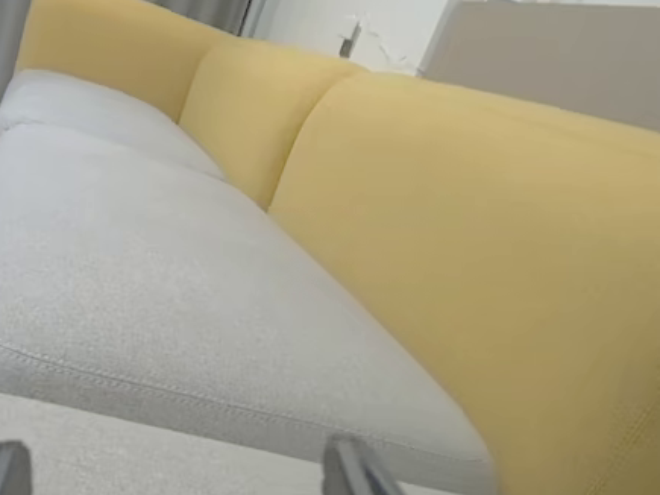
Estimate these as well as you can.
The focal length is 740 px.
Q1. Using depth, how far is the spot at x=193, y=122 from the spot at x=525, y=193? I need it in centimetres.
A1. Around 177.1 cm.

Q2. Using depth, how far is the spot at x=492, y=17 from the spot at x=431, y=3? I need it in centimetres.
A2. Around 27.9 cm.

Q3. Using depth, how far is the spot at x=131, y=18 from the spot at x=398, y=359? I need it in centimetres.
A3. Around 216.7 cm.

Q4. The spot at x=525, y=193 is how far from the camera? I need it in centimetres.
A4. I'd estimate 97.3 cm.

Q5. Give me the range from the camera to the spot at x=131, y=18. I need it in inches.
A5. It's roughly 106.0 in from the lens.

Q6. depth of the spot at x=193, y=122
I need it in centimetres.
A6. The depth is 256.8 cm.

